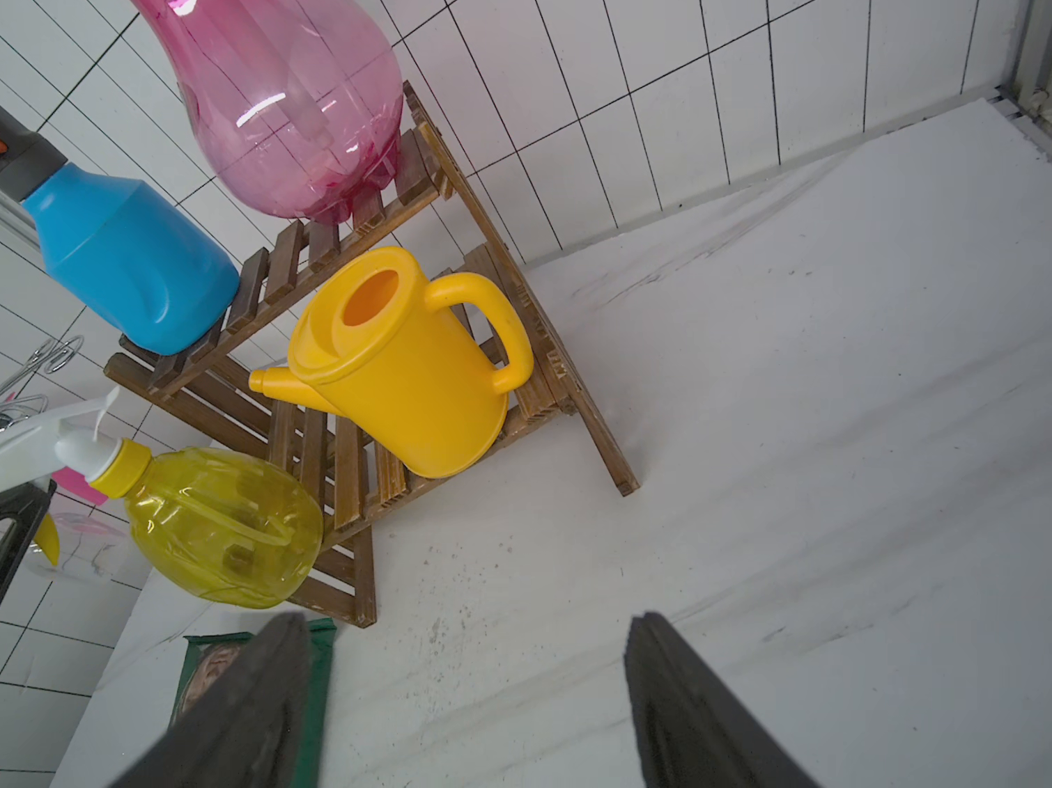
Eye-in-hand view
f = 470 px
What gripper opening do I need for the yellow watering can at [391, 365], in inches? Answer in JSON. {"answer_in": 3.7}
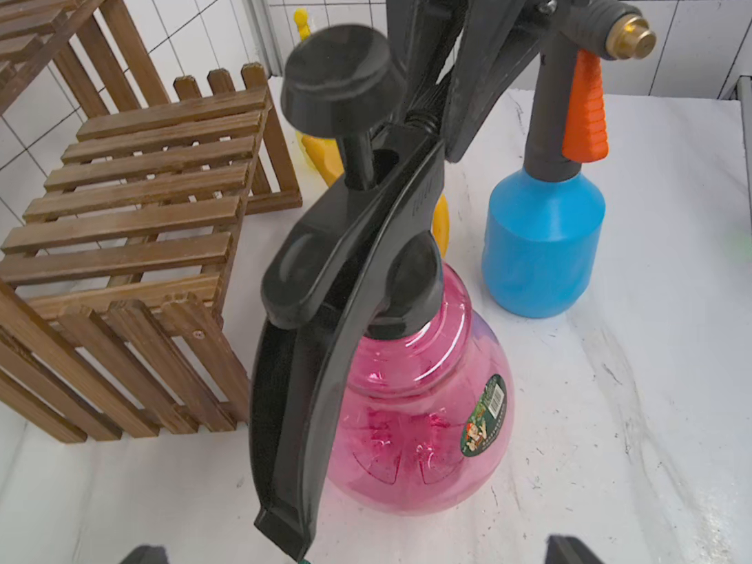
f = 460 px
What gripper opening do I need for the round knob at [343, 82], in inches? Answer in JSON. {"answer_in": 1.1}
